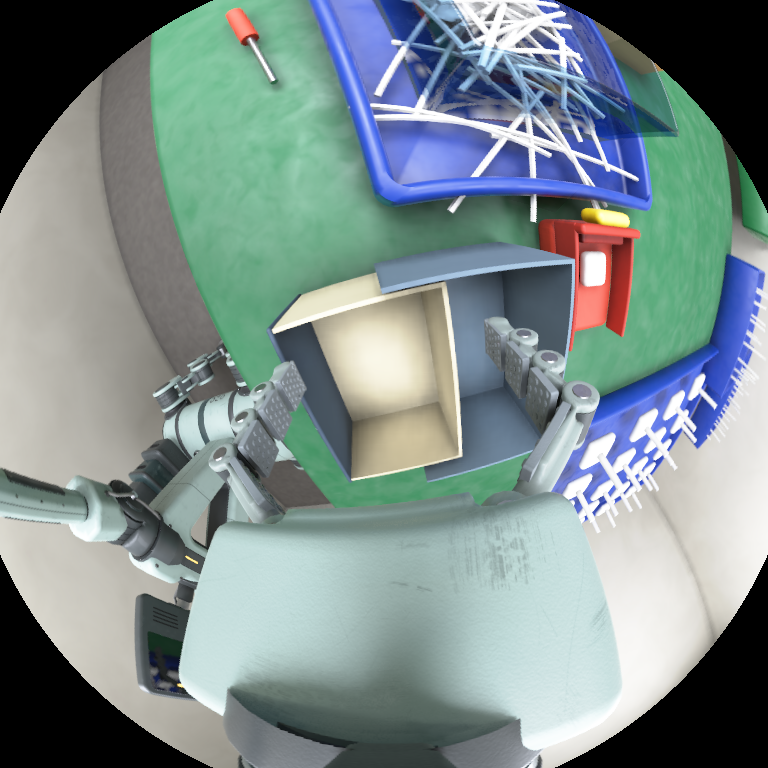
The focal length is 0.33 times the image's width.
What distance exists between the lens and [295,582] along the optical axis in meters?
0.034

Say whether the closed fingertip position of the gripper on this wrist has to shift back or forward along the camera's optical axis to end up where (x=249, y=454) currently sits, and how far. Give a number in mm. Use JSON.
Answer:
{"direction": "back", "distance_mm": 53}

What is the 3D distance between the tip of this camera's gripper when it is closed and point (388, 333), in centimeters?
10.8

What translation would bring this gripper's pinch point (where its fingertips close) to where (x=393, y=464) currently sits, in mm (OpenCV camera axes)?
(7, 98, 97)

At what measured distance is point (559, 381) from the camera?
0.079 metres

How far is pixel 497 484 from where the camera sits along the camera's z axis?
1.493ft

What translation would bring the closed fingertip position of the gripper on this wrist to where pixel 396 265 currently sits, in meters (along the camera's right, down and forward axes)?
(0.007, -0.074, 0.032)

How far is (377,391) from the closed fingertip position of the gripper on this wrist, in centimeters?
14.5

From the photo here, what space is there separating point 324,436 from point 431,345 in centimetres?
13.7

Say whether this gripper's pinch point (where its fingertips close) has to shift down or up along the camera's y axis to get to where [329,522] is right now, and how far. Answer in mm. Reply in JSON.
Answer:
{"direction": "down", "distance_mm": 47}

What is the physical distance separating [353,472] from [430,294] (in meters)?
0.185

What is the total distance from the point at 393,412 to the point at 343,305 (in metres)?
0.186

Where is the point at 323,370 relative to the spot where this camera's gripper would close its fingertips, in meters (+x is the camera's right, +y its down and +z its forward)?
(-0.062, 0.004, 0.095)

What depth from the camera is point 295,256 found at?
20.7cm

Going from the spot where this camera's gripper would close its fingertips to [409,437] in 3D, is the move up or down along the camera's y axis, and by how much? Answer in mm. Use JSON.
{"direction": "down", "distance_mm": 75}

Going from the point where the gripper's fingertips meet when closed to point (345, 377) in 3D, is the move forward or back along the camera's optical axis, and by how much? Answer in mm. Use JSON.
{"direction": "forward", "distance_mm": 128}

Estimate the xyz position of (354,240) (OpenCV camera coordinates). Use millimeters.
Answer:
(-27, -131, 204)

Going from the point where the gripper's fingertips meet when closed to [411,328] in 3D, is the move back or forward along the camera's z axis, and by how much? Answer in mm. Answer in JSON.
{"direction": "forward", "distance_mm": 101}

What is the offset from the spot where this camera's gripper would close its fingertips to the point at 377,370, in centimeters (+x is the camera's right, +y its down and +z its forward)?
(-1.0, 0.3, 12.6)

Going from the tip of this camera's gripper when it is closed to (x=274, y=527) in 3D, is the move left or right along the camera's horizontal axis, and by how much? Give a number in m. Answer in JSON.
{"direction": "left", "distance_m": 0.027}
